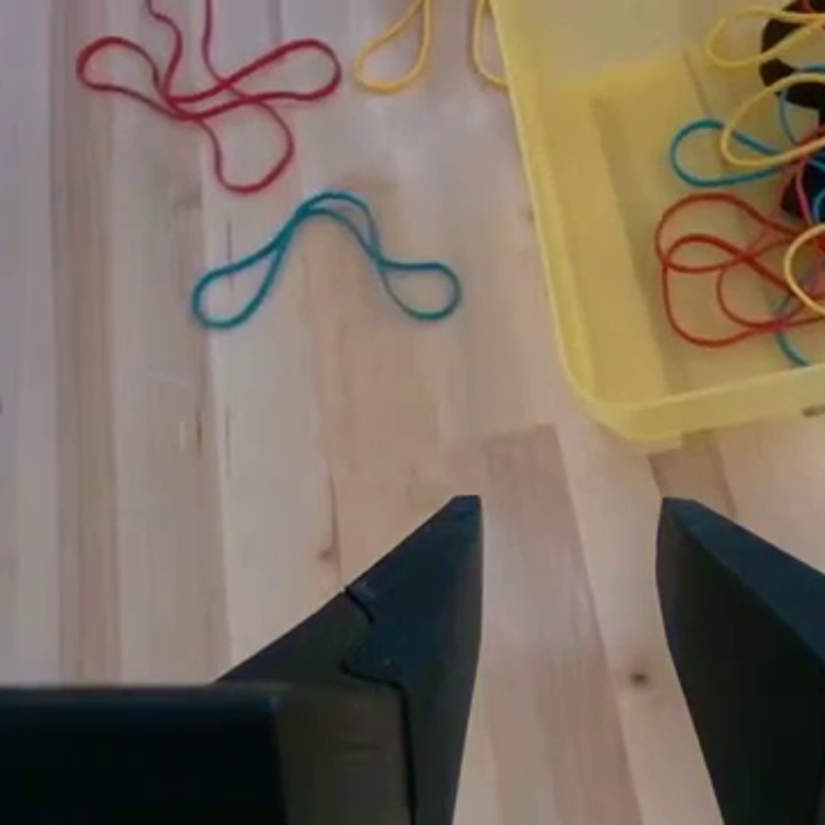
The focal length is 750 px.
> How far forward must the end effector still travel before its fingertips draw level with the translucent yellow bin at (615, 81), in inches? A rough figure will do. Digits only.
10
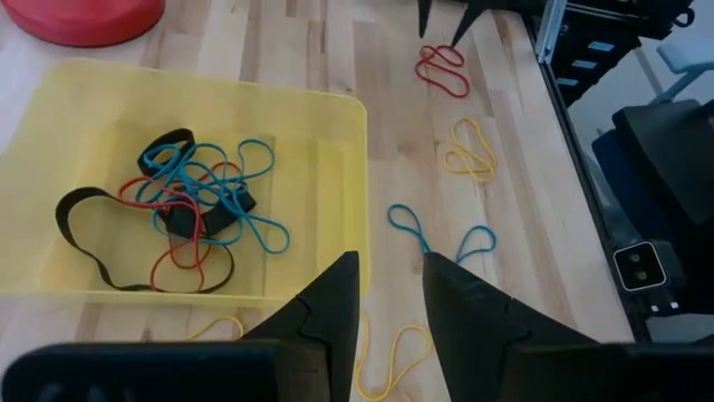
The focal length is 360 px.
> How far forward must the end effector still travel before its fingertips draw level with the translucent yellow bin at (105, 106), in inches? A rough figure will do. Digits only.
9
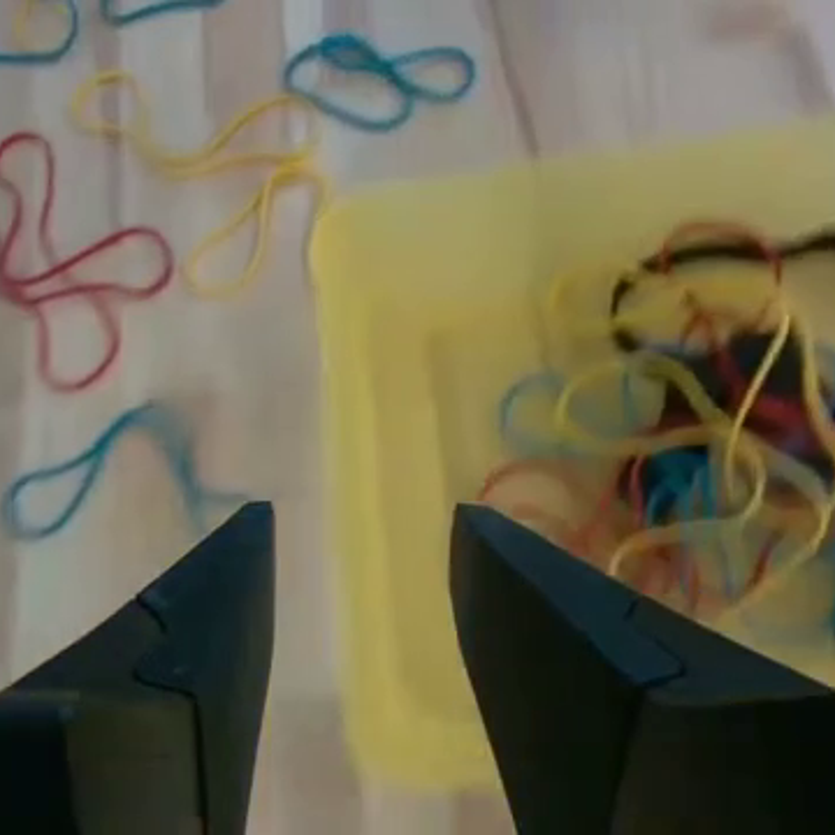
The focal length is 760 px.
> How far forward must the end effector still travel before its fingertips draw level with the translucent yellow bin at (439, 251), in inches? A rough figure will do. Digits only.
7
